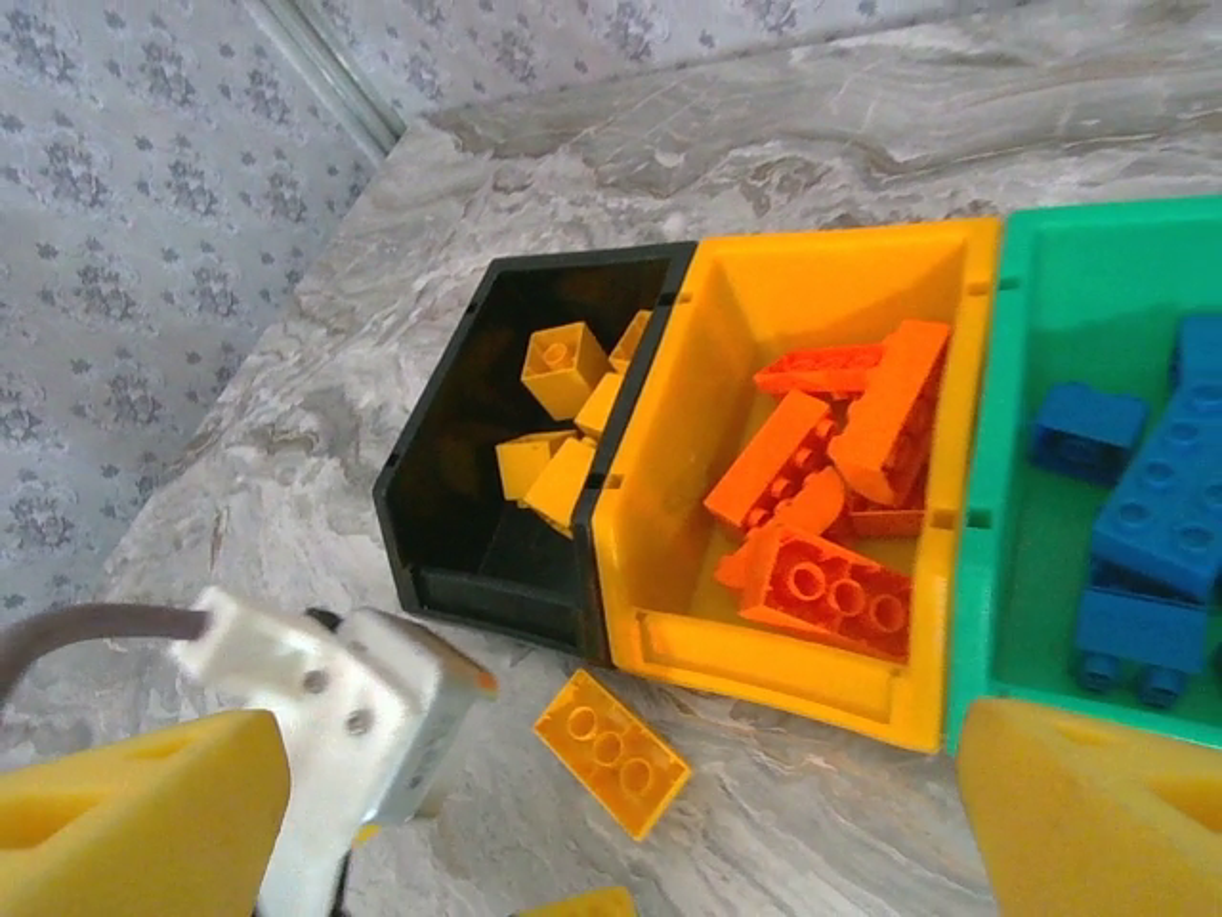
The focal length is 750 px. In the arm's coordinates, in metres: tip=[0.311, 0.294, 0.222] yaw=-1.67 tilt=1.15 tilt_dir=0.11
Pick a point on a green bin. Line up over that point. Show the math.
Green bin: at (1041, 631)
Going straight down, the gripper lands at: (902, 915)
Offset right in the picture ≈ 0.068 m
Offset up in the picture ≈ 0.080 m
Picture right, in the arm's axes = (cos(yaw), sin(yaw)) = (cos(-1.67), sin(-1.67)) = (-0.099, -0.995)
Picture up, in the arm's axes = (-sin(yaw), cos(yaw)) = (0.995, -0.099)
Move = offset right × picture right + offset up × picture up = 0.068 × (-0.099, -0.995) + 0.080 × (0.995, -0.099) = (0.073, -0.076) m
New position = tip + move = (0.311, 0.294) + (0.073, -0.076) = (0.384, 0.218) m
Distance to move = √(0.073² + (-0.076)²) = 0.105 m
Already lined up (within 0.02 m)? 0.105 ≥ 0.02, so no
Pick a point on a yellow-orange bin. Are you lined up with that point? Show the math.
Yellow-orange bin: at (802, 650)
Going straight down, the gripper lands at: (902, 915)
Offset right in the picture ≈ -0.006 m
Offset up in the picture ≈ 0.073 m
Picture right, in the arm's axes = (cos(yaw), sin(yaw)) = (cos(-1.67), sin(-1.67)) = (-0.099, -0.995)
Picture up, in the arm's axes = (-sin(yaw), cos(yaw)) = (0.995, -0.099)
Move = offset right × picture right + offset up × picture up = -0.006 × (-0.099, -0.995) + 0.073 × (0.995, -0.099) = (0.073, -0.001) m
New position = tip + move = (0.311, 0.294) + (0.073, -0.001) = (0.384, 0.293) m
Distance to move = √(0.073² + (-0.001)²) = 0.073 m
Lined up (within 0.02 m)? 0.073 ≥ 0.02, so no
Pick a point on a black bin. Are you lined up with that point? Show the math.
Black bin: at (487, 497)
Going straight down, the gripper lands at: (902, 915)
Offset right in the picture ≈ -0.157 m
Offset up in the picture ≈ 0.196 m
Picture right, in the arm's axes = (cos(yaw), sin(yaw)) = (cos(-1.67), sin(-1.67)) = (-0.099, -0.995)
Picture up, in the arm's axes = (-sin(yaw), cos(yaw)) = (0.995, -0.099)
Move = offset right × picture right + offset up × picture up = -0.157 × (-0.099, -0.995) + 0.196 × (0.995, -0.099) = (0.211, 0.137) m
New position = tip + move = (0.311, 0.294) + (0.211, 0.137) = (0.522, 0.431) m
Distance to move = √(0.211² + 0.137²) = 0.252 m
Lined up (within 0.02 m)? 0.252 ≥ 0.02, so no
